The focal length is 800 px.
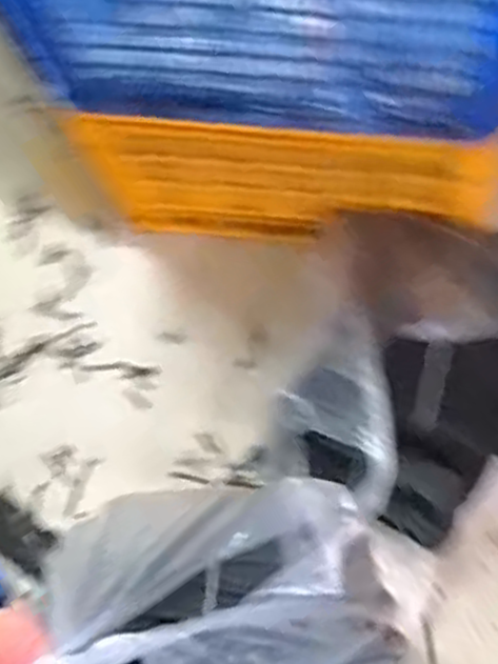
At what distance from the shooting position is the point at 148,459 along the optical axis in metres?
1.232

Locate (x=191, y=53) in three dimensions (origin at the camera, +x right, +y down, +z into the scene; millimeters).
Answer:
(-67, -318, 885)

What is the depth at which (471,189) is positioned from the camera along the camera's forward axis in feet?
3.379

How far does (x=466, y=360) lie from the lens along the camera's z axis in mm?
996

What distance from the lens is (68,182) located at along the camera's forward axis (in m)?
1.380

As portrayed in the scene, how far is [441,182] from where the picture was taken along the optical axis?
102.5 cm

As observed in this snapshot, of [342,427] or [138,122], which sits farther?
[138,122]

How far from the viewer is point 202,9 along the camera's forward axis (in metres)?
0.803

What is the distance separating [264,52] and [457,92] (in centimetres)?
22.0

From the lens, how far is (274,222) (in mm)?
1229

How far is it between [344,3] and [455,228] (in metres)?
0.443

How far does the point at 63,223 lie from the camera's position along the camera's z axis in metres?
1.383

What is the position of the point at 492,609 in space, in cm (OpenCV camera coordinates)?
(32.7, 36.3, 110.9)

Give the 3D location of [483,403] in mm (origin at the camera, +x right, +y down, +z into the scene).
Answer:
(299, 88, 1016)

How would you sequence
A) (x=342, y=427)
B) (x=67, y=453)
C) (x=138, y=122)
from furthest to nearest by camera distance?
(x=67, y=453)
(x=138, y=122)
(x=342, y=427)

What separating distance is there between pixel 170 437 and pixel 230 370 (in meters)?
0.128

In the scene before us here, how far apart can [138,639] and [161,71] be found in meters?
0.652

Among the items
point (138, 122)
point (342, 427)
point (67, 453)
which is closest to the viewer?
point (342, 427)

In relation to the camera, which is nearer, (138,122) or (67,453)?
(138,122)

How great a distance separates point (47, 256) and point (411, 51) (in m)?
0.775

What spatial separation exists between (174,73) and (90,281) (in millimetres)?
495

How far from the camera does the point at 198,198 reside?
1.219 meters
